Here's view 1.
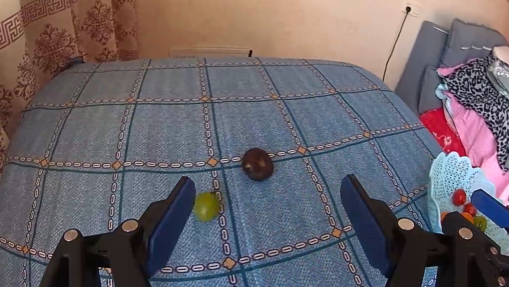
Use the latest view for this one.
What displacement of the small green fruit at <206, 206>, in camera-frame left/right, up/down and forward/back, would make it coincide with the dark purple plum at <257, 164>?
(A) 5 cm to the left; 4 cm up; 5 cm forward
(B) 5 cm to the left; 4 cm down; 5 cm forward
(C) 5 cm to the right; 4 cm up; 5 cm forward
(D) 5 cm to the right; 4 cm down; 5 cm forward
C
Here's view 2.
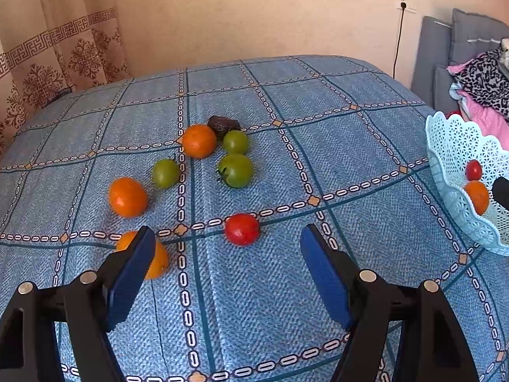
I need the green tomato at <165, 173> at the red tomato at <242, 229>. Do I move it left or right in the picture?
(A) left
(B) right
B
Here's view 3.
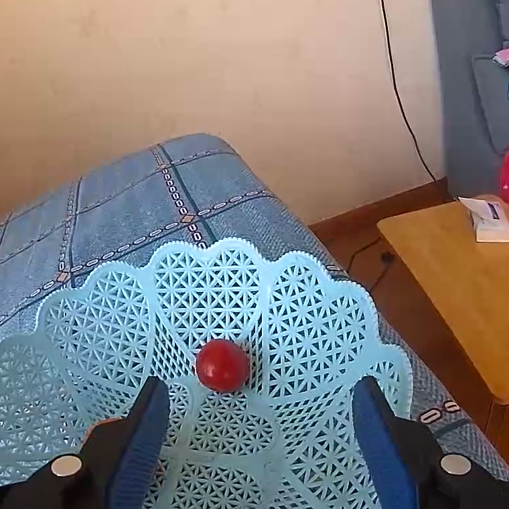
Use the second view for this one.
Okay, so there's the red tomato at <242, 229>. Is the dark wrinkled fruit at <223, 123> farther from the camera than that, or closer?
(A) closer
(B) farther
B
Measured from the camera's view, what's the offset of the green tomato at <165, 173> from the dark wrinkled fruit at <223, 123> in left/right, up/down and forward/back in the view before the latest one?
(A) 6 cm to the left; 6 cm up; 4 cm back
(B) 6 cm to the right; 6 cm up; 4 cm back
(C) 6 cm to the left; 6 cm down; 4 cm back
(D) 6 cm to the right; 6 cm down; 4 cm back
C
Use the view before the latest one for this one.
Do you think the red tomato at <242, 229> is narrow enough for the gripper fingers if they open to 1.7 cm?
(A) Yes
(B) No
B
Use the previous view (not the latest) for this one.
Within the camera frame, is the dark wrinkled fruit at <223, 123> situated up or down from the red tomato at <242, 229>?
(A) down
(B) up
B
